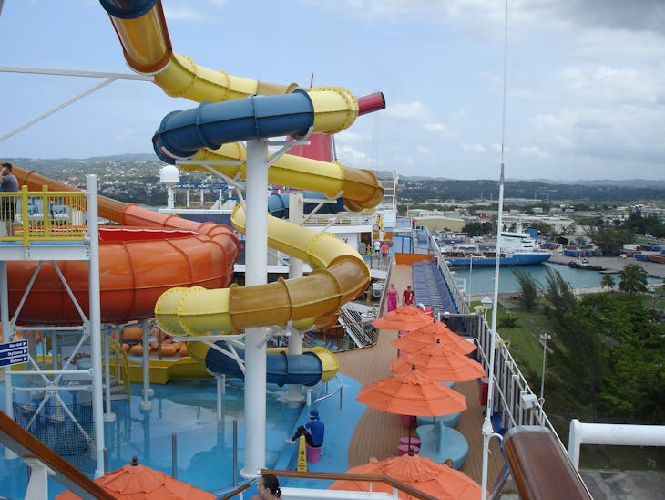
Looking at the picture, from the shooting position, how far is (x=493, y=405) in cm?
1189

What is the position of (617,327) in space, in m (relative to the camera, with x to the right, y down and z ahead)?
(13.33, 3.60, 27.94)

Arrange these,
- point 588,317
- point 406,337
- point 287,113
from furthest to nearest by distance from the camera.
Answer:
1. point 588,317
2. point 406,337
3. point 287,113

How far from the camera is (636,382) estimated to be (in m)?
19.4

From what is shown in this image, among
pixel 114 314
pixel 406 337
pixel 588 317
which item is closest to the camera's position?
pixel 114 314

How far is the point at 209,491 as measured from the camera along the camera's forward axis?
28.7 feet

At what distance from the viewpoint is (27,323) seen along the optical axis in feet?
32.4

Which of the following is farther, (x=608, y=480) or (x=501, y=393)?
(x=608, y=480)

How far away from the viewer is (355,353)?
53.7 ft

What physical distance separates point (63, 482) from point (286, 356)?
9277mm

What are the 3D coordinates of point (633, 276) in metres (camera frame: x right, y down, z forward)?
(26.22, 2.26, 51.97)

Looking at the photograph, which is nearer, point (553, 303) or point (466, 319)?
point (466, 319)

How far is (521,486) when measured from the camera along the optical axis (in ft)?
4.60

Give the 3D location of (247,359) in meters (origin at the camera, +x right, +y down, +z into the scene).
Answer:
(-1.25, 1.62, 8.79)

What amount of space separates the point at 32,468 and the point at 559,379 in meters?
22.9

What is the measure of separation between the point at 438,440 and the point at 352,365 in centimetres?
546

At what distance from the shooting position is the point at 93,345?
8297mm

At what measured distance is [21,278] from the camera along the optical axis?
912cm

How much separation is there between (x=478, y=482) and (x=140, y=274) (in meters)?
6.17

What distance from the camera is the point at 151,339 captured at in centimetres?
1600

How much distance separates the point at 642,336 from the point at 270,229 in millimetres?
23179

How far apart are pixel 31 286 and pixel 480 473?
7.56 metres

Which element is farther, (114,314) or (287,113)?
(114,314)
